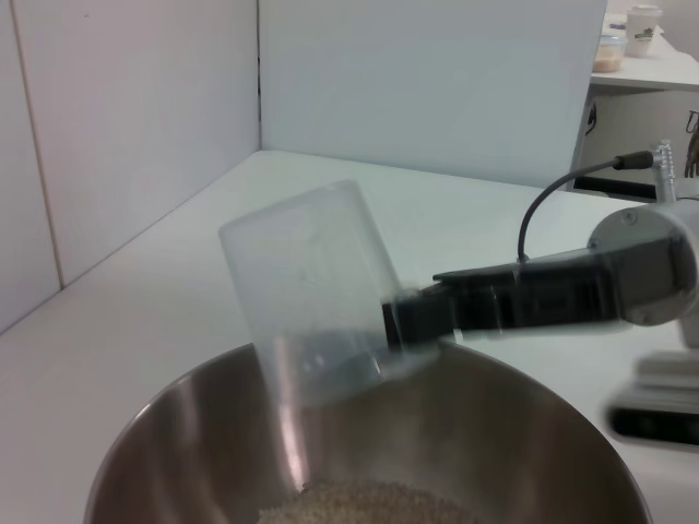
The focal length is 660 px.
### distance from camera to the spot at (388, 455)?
14.5in or so.

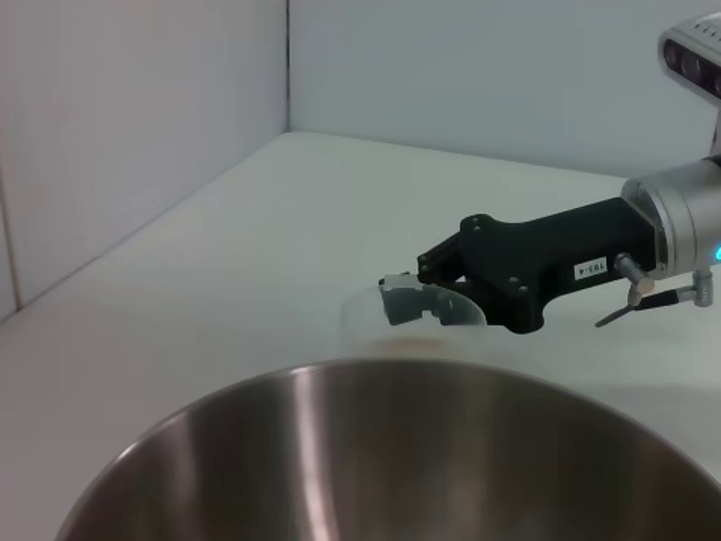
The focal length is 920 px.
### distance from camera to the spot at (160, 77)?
26.7in or so.

